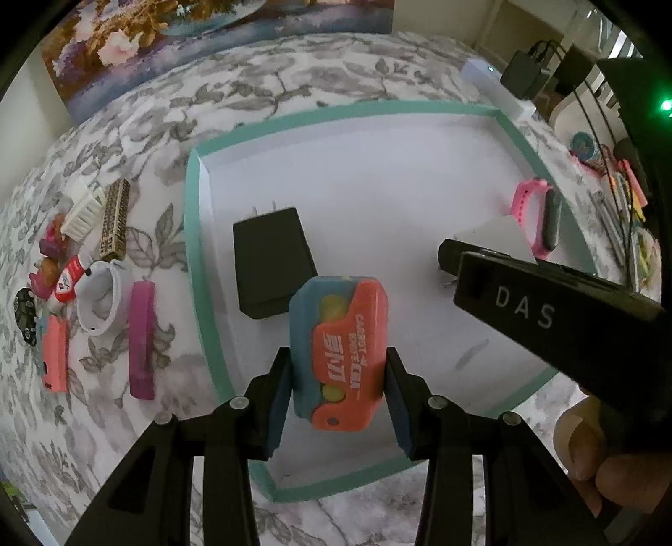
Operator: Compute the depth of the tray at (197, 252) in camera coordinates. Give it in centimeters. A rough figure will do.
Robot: It's 13cm away.
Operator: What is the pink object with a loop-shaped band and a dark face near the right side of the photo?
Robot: A pink wristband or watch.
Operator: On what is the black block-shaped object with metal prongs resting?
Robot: The black block-shaped object is resting on the white surface of the tray.
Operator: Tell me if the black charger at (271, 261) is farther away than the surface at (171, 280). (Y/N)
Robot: N
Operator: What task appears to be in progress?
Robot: A hand-held gripper appears to be picking up or putting down a small toy at the tray.
